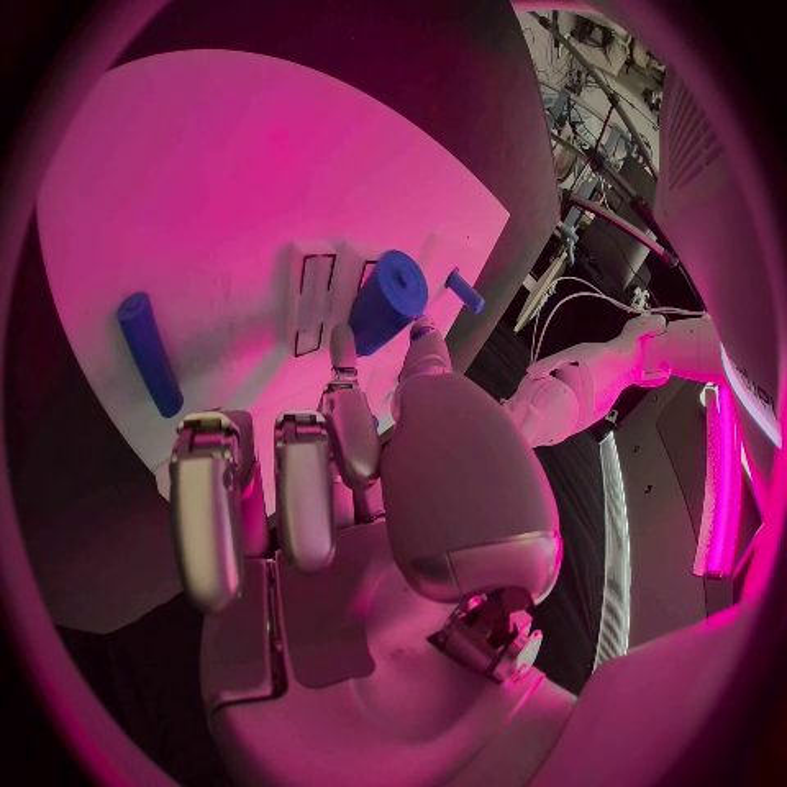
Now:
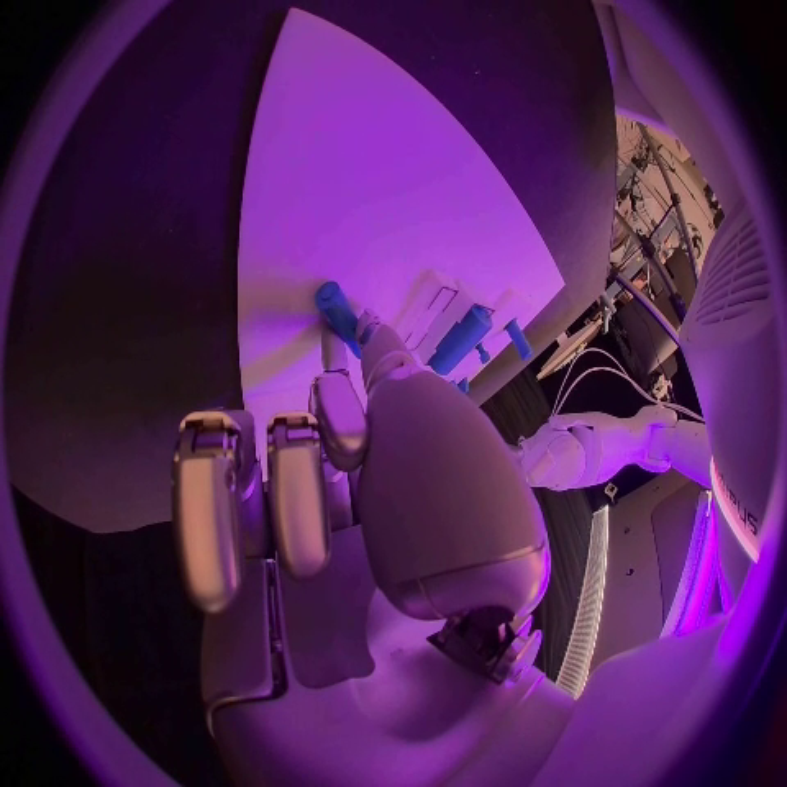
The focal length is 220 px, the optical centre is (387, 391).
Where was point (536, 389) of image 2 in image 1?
[517, 342]
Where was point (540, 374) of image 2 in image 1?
[517, 326]
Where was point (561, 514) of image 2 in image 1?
[568, 454]
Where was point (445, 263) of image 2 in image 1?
[309, 227]
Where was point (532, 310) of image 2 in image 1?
[478, 256]
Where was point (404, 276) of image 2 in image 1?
[255, 267]
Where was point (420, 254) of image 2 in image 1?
[264, 231]
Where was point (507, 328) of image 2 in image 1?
[448, 283]
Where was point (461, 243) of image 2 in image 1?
[322, 192]
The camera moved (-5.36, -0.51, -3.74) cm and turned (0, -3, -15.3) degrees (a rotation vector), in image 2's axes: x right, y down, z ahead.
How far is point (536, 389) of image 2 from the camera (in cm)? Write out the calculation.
Match in image 1: (517, 342)
Lens distortion: too large to triangulate
Estimated depth ≈ 180.4 cm
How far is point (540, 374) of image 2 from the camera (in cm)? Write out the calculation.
Match in image 1: (517, 326)
Lens distortion: too large to triangulate
Estimated depth ≈ 175.0 cm
